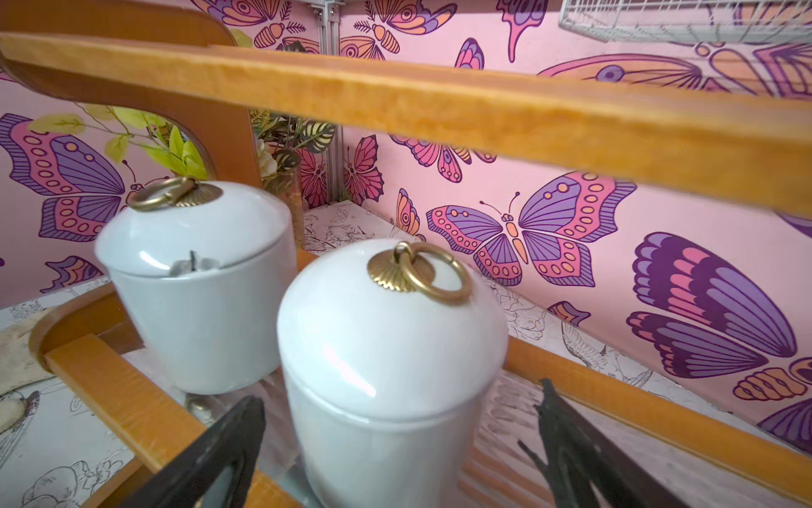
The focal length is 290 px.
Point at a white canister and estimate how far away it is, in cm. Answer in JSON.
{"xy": [393, 358], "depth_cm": 7.4}
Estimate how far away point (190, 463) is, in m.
0.066
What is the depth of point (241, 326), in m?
0.125
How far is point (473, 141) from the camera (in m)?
0.047
